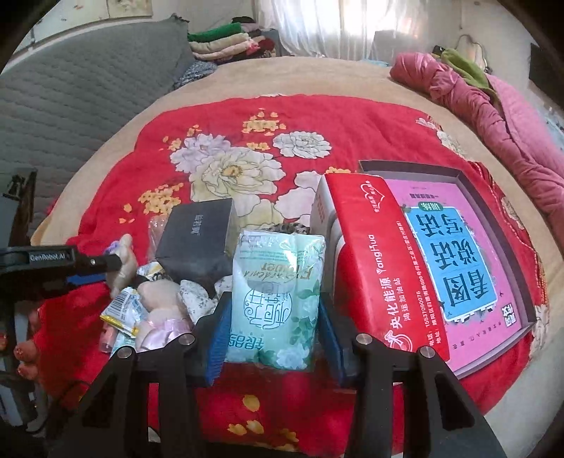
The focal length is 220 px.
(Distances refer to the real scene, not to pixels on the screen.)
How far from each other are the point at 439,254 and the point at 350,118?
380 millimetres

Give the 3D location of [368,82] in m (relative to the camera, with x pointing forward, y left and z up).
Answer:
(0.714, -0.401, 0.700)

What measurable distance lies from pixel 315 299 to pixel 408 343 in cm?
6.6

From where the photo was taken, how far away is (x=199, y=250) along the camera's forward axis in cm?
18.5

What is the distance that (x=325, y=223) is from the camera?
173 millimetres

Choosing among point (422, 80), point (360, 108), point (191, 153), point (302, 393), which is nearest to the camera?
point (302, 393)

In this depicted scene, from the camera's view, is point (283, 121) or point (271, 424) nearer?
point (271, 424)

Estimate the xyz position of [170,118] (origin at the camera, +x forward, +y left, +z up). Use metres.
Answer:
(0.488, 0.302, 0.343)

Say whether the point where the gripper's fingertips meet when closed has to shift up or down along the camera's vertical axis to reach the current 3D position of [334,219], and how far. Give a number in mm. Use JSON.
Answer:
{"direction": "up", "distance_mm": 53}

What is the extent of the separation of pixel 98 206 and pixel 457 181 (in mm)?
687

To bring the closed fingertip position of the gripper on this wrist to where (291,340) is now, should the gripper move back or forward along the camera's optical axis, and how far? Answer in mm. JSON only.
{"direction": "back", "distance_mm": 30}

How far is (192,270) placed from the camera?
0.197 m

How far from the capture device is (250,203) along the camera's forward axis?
293 mm

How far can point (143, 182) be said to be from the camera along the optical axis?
0.354 metres

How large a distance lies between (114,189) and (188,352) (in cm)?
42.5

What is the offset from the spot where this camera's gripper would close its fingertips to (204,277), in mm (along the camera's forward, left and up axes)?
(74, 73, 1)

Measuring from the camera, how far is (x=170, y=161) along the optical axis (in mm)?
402

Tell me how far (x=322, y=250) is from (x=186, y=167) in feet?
1.200

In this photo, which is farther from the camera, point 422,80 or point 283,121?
point 422,80

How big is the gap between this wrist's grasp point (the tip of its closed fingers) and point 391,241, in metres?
0.091

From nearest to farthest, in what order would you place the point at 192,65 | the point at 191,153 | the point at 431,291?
the point at 431,291, the point at 191,153, the point at 192,65

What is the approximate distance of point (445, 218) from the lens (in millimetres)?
255

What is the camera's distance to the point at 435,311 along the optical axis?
11.2 cm

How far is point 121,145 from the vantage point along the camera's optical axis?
0.496 meters

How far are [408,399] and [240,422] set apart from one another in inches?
6.26

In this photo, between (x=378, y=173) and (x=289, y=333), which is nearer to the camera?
(x=289, y=333)

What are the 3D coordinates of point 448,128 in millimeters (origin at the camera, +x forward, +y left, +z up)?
(470, -555, 366)
